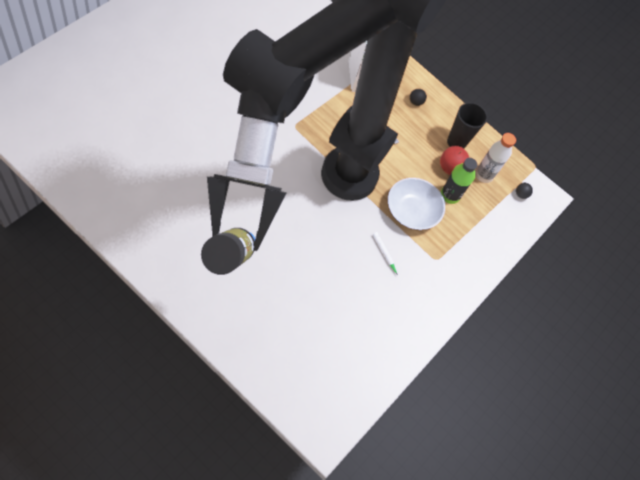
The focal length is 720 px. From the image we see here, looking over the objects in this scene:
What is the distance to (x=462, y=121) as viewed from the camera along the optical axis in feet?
5.373

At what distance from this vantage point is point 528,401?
214.1 centimetres

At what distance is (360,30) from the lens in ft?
3.509

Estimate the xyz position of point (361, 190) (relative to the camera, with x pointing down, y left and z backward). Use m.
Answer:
(-0.110, -0.092, -1.607)

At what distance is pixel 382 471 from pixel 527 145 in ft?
4.156

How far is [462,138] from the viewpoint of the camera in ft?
5.531

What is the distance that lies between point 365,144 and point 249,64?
42.0 cm

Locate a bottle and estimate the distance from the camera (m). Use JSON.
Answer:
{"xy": [495, 158], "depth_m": 1.625}

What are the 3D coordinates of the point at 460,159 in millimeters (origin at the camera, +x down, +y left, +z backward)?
(-185, -322, -1654)

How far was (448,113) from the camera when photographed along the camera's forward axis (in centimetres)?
178.7

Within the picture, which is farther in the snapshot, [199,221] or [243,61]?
[199,221]

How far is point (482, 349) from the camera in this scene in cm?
219.1

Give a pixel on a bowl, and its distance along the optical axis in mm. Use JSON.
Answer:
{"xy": [416, 203], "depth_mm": 1652}

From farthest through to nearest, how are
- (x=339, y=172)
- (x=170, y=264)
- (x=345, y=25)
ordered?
(x=339, y=172)
(x=170, y=264)
(x=345, y=25)

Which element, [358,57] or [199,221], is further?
[358,57]

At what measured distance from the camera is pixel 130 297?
208.8cm

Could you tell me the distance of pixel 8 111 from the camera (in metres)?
1.594

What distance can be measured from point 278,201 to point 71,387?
110.3 centimetres

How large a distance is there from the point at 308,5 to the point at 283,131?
15.91 inches
